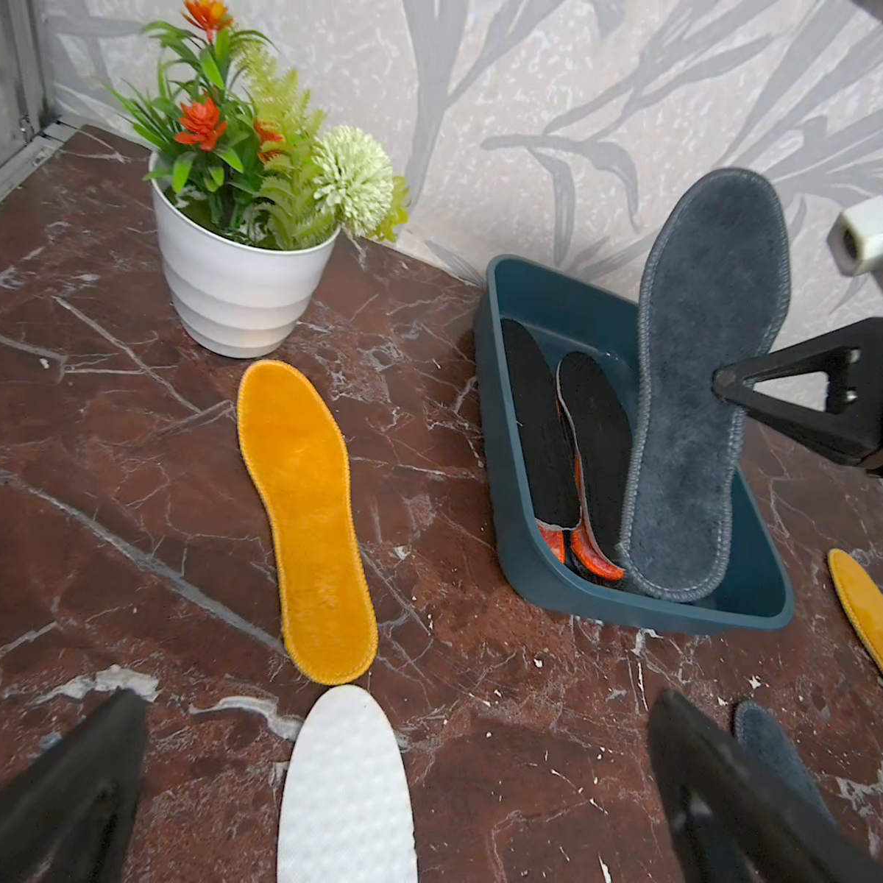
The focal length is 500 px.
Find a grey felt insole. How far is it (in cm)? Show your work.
Pixel: (716, 268)
Edges: (645, 593), (743, 169)
Size in the image = √((743 - 645)² + (593 - 169)²) = 435 px
Real size ≈ 24.5 cm
Depth = focal length · real size / size in the image = 500 · 24.5 / 435 = 28.2 cm
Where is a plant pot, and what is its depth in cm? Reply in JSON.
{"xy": [240, 289], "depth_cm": 33.4}
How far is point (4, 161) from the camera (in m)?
0.482
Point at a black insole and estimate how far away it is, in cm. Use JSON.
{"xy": [534, 391], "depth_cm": 47.4}
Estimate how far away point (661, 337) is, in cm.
29.9
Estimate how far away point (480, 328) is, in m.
0.488
